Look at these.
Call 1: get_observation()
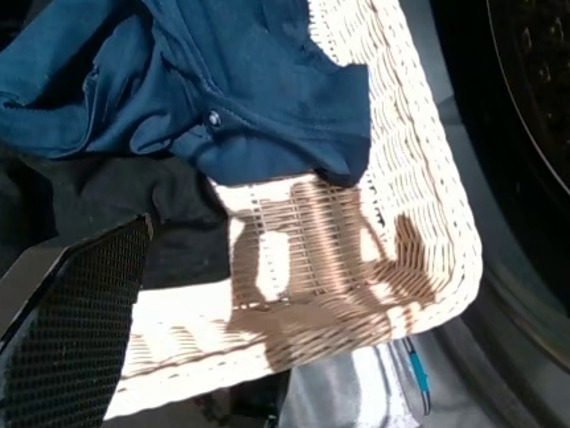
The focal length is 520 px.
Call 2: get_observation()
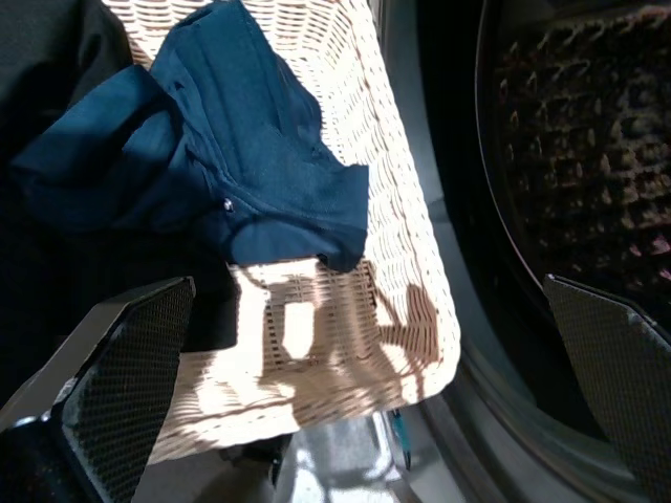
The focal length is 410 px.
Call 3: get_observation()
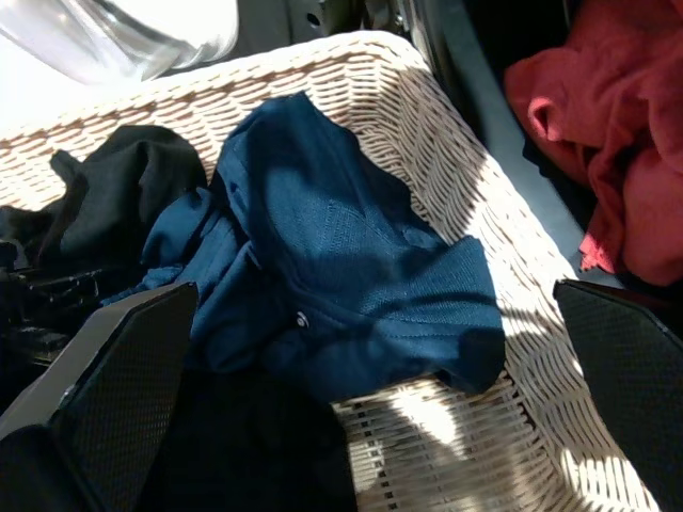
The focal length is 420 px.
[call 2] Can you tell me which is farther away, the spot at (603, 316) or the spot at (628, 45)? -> the spot at (628, 45)
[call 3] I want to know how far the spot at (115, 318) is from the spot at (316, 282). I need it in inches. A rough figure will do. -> 5 inches
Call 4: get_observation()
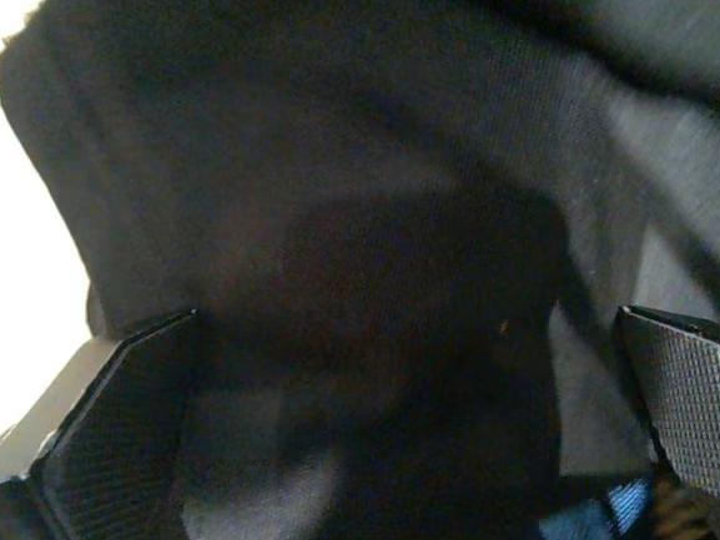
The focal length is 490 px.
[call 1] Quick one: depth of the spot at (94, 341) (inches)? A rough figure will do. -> 3 inches
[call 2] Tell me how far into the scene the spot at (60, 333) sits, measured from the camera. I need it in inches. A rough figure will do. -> 10 inches
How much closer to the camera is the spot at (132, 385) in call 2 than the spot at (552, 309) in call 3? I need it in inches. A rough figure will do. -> 5 inches
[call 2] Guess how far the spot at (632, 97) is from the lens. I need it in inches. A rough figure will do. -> 18 inches
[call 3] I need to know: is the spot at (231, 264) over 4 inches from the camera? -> yep
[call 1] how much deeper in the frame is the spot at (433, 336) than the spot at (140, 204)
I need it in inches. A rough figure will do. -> 4 inches
